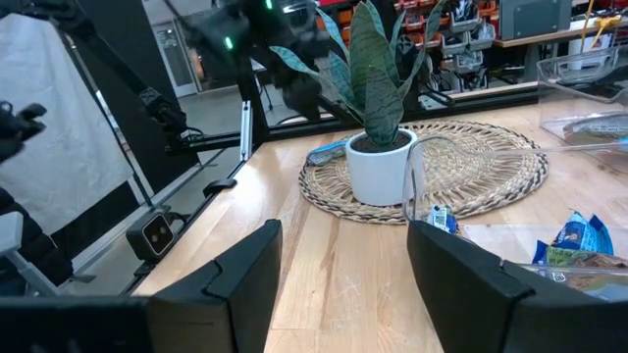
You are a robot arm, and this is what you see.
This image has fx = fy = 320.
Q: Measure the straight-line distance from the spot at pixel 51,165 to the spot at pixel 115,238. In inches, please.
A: 26.8 inches
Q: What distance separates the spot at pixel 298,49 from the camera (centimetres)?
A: It's 46.9 centimetres away.
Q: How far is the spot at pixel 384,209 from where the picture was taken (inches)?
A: The spot at pixel 384,209 sits about 16.4 inches away.
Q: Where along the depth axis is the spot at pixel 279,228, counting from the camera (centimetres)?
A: Its depth is about 9.7 centimetres.
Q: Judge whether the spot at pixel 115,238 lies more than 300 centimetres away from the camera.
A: No.
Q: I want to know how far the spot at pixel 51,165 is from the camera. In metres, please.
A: Its depth is about 2.014 metres.
